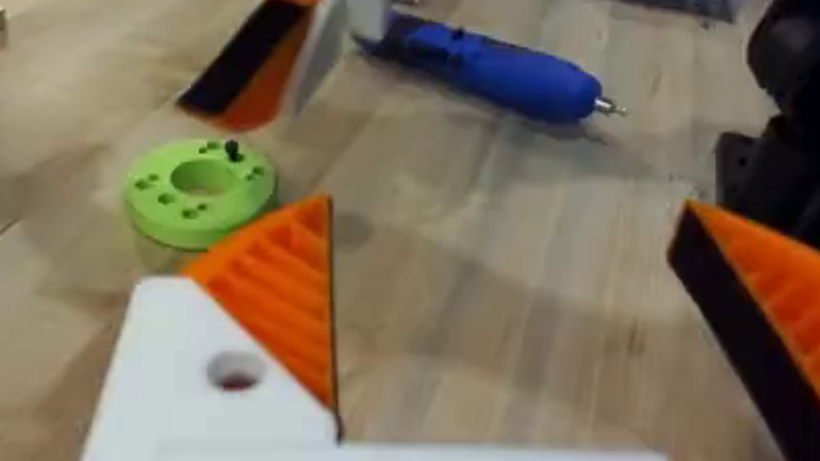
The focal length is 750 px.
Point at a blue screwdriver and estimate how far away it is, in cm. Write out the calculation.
Position in the image: (523, 78)
Edges: (490, 100), (512, 45)
Size in the image = sqrt((512 - 490)**2 + (100 - 45)**2) = 59 px
Physical size ~ 4.4 cm
Distance from the camera = focal length * physical size / size in the image = 750 * 4.4 / 59 = 55.9 cm
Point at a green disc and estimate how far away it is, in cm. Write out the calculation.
Position in the image: (199, 189)
Edges: (124, 194), (273, 194)
Size in the image = 273 - 124 = 149 px
Physical size ~ 8.4 cm
Distance from the camera = focal length * physical size / size in the image = 750 * 8.4 / 149 = 42.3 cm
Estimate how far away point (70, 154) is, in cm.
47.8
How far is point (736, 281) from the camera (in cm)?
16.8
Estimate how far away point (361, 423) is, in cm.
33.4
